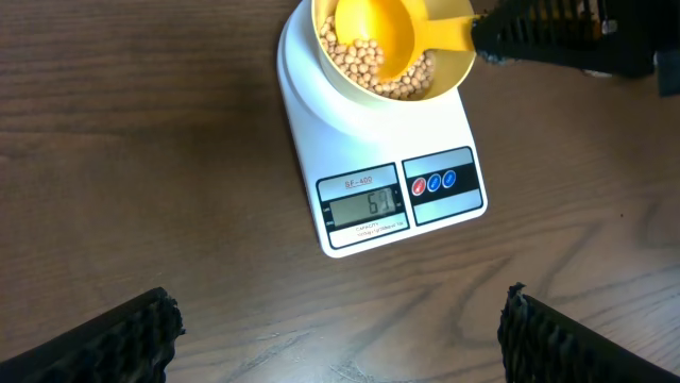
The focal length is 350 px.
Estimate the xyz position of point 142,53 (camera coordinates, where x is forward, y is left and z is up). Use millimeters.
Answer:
(270, 158, 109)

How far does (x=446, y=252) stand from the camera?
0.984 ft

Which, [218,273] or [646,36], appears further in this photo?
[218,273]

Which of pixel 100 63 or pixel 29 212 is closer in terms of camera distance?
pixel 29 212

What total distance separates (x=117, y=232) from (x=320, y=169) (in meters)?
0.152

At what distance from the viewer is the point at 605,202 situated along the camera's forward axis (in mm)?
349

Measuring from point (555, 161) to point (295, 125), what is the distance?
261mm

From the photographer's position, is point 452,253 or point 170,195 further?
point 452,253

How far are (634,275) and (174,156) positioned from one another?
44.3cm

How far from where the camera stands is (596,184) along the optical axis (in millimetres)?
350

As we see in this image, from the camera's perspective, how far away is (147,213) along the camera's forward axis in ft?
0.825

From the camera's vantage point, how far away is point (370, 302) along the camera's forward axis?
0.910 feet

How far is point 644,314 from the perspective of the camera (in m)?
0.337

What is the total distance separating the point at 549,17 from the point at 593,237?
265 mm

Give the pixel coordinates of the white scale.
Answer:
(361, 150)

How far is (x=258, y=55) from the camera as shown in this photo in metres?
0.292

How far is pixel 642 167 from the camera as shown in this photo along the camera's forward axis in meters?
0.368

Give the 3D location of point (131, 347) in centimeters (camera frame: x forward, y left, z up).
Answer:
(7.9, 4.9, -3.6)
